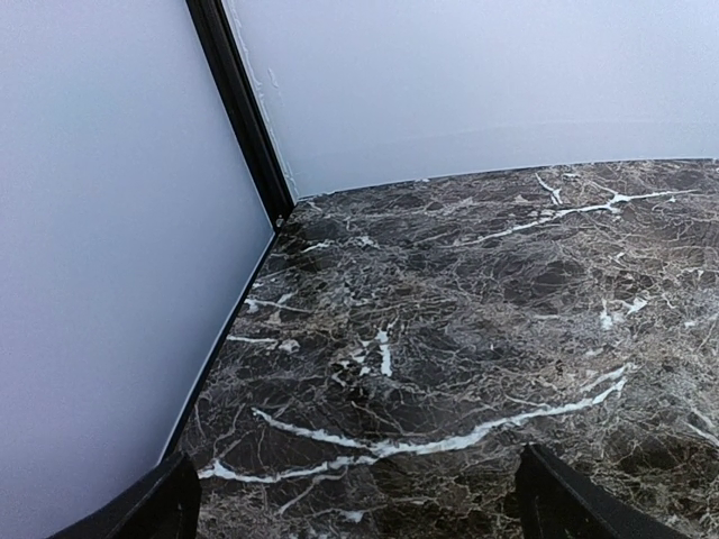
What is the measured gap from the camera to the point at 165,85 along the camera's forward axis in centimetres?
31.2

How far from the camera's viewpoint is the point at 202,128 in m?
0.371

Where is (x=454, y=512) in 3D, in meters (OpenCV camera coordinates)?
(0.049, 0.113, 0.152)

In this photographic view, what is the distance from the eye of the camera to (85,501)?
171mm

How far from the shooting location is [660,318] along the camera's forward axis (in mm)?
195

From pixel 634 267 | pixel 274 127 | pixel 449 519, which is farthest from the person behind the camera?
pixel 274 127

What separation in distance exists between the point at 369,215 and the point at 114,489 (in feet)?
1.098

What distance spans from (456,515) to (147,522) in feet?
0.462

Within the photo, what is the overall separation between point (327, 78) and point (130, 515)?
17.35 inches

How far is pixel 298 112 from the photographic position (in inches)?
17.23

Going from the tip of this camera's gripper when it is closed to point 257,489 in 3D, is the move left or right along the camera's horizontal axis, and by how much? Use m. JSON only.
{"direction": "left", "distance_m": 0.054}

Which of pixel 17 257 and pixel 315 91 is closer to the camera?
pixel 17 257

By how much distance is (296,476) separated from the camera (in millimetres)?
188

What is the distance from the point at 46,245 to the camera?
0.188m

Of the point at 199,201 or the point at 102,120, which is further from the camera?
the point at 199,201

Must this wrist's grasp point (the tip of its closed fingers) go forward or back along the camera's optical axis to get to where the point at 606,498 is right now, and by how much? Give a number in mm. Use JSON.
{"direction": "back", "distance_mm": 34}

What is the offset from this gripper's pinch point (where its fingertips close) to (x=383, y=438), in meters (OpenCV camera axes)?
(0.016, 0.037, 0.103)

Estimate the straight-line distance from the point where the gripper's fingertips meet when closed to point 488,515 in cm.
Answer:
10.0

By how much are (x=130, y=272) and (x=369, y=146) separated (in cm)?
30.7

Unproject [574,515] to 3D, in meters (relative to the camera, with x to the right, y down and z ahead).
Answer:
(0.047, 0.052, 0.060)

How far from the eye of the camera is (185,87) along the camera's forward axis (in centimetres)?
34.3

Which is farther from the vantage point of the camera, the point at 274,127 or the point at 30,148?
the point at 274,127

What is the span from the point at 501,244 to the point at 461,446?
0.586 ft

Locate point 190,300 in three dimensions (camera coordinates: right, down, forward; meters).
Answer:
(-0.142, 0.026, 0.322)

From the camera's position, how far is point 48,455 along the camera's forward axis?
15.8 cm

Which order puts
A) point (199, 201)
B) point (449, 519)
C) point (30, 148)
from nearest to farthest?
point (449, 519) → point (30, 148) → point (199, 201)

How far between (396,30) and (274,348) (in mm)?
342
